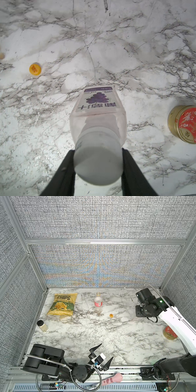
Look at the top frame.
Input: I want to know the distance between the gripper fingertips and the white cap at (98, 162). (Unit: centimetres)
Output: 2.1 centimetres
